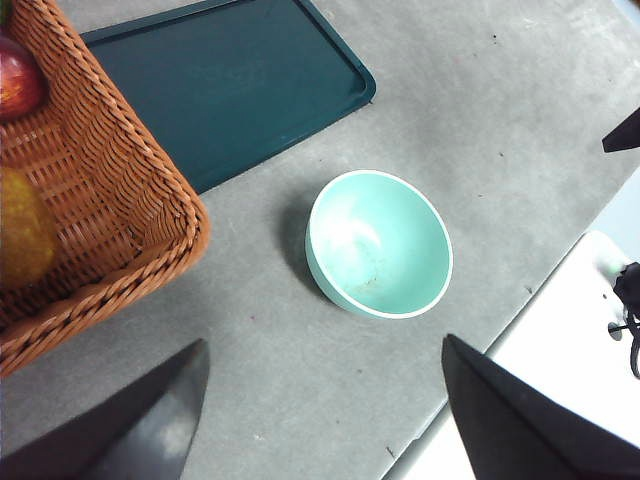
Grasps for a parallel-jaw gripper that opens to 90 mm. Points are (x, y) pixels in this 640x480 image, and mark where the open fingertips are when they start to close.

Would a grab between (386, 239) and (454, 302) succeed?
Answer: Yes

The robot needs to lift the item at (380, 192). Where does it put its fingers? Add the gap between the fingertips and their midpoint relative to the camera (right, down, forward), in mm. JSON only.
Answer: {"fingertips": [[295, 177], [352, 224]], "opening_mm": 60, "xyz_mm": [-3, -32, 371]}

